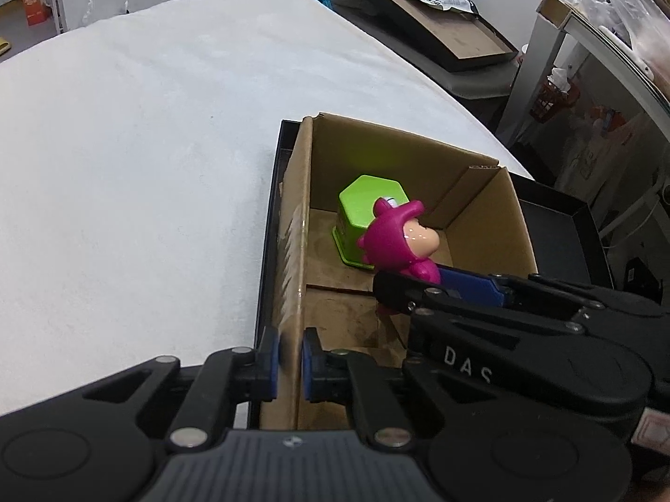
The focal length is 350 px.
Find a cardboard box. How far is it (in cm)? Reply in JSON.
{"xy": [295, 239], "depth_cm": 17.4}
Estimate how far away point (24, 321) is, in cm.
21.0
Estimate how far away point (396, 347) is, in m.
0.242
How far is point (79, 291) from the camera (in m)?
0.231
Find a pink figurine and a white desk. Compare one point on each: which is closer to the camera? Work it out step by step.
Pink figurine: at (398, 239), depth ≈ 17.4 cm
White desk: at (107, 173), depth ≈ 28.8 cm
Depths: 17.4 < 28.8
Closer to the camera: pink figurine
